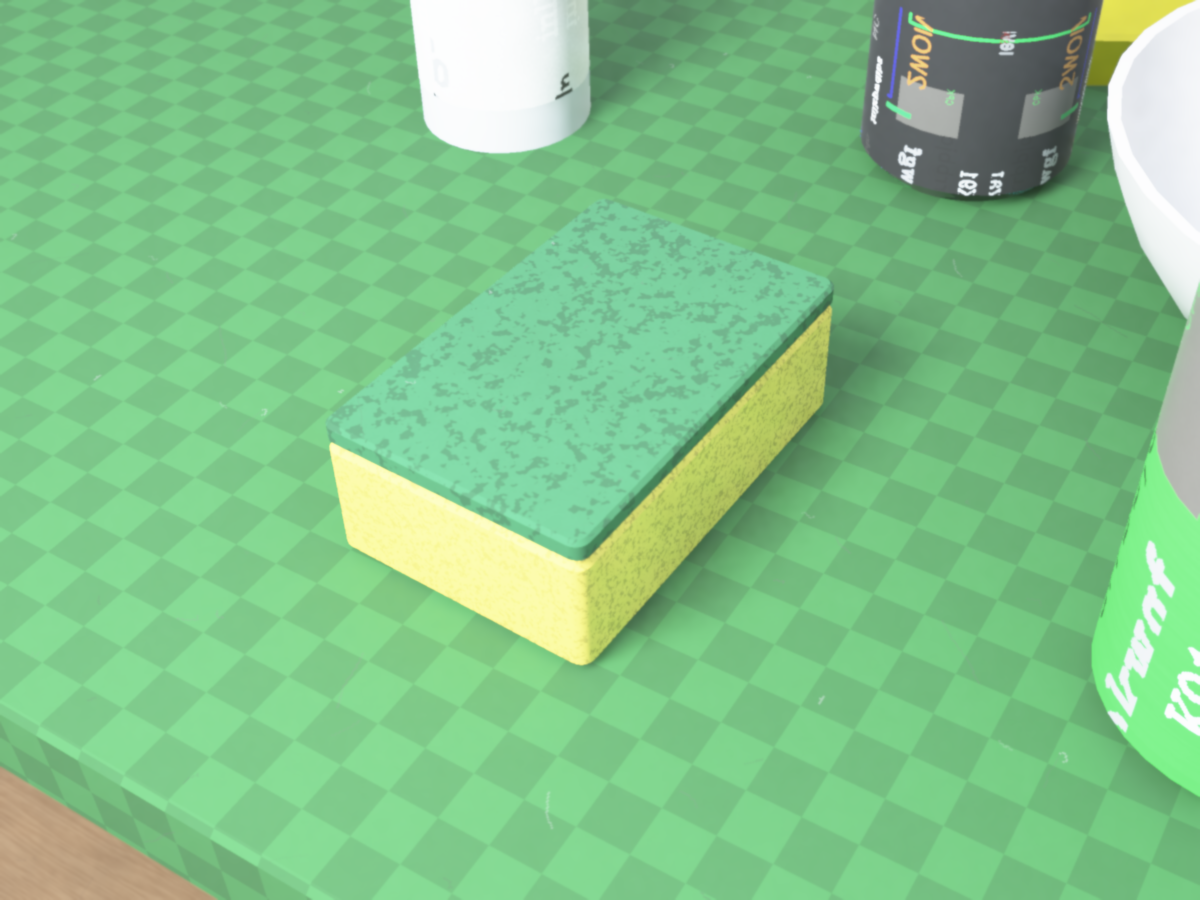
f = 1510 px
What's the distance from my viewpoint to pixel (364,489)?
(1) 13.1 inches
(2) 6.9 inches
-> 1
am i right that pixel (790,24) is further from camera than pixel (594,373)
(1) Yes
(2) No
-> 1
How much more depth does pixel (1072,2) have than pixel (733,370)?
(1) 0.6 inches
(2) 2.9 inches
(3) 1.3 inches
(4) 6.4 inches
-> 2
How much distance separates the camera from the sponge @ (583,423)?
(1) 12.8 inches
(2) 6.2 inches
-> 1
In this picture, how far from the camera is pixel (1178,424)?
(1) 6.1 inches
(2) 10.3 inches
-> 2
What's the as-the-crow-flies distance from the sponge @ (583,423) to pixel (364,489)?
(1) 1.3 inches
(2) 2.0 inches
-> 2
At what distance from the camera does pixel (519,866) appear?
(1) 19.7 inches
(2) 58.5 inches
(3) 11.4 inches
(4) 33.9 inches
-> 3
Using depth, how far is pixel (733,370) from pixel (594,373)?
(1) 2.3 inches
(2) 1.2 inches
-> 2
